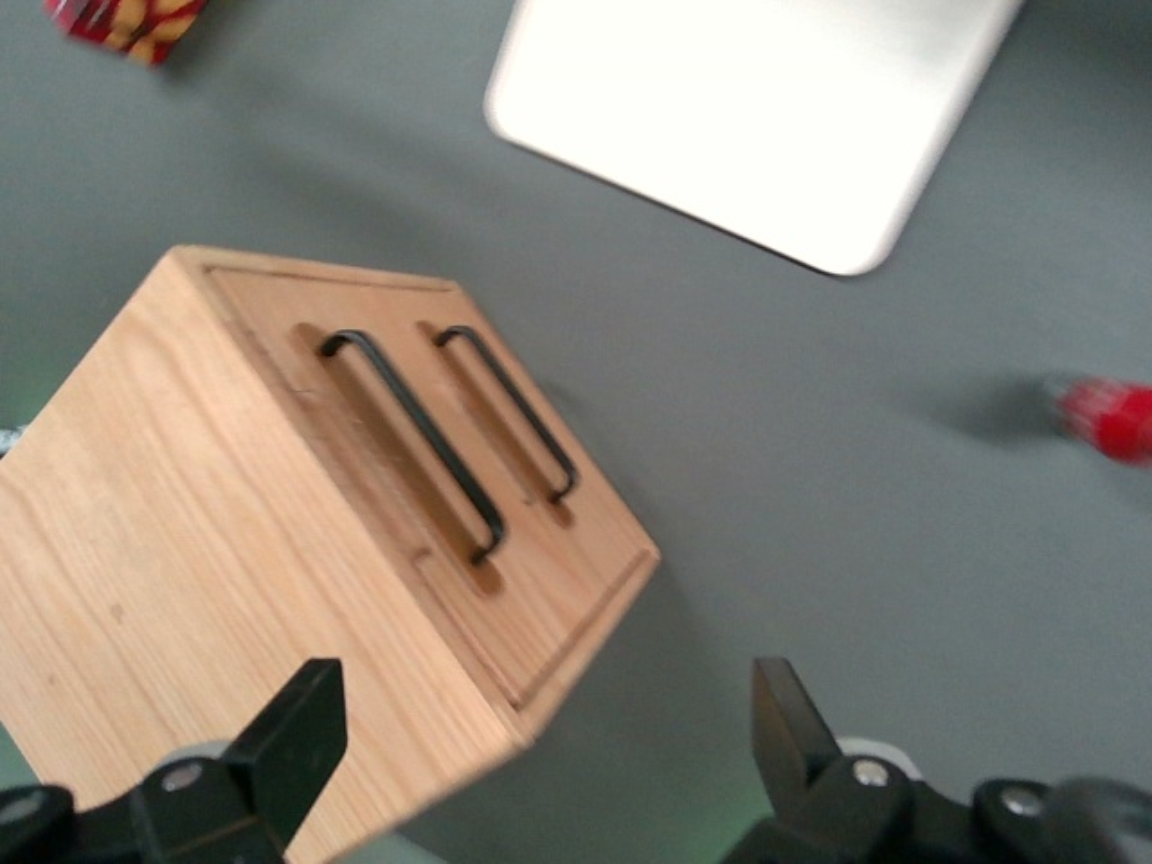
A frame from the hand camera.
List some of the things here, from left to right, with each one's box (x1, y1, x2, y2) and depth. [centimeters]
wooden cabinet: [0, 248, 659, 862]; 35.8 cm
white tray: [486, 0, 1021, 275]; 57.0 cm
red bottle: [1048, 378, 1152, 466]; 45.2 cm

